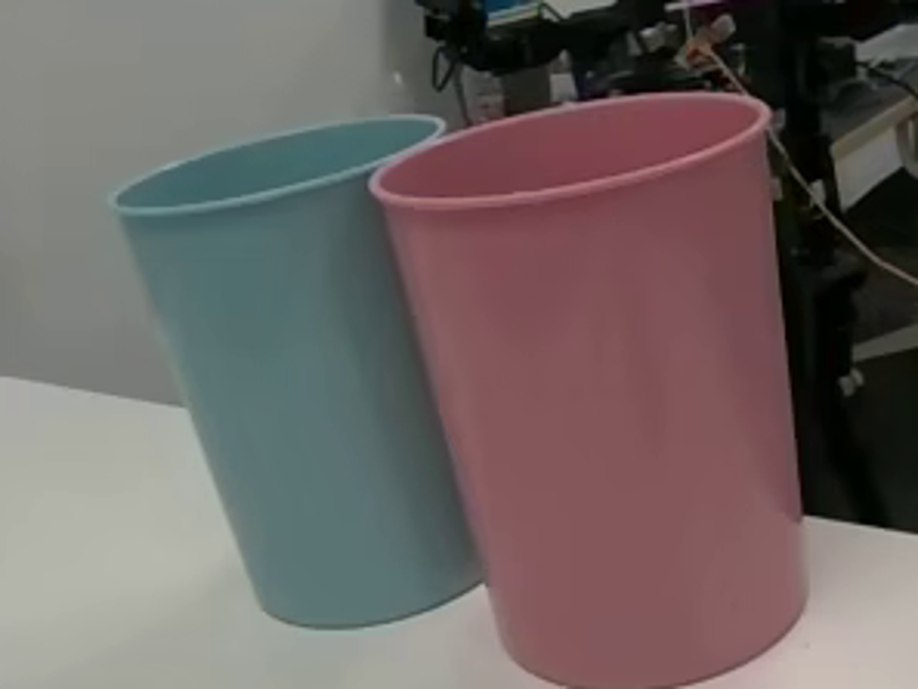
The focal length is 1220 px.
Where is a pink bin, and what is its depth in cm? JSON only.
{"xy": [604, 341], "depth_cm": 44.6}
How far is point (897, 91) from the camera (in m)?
2.09
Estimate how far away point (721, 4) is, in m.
2.02
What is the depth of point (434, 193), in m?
0.54
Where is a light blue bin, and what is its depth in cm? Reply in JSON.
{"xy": [279, 307], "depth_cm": 53.2}
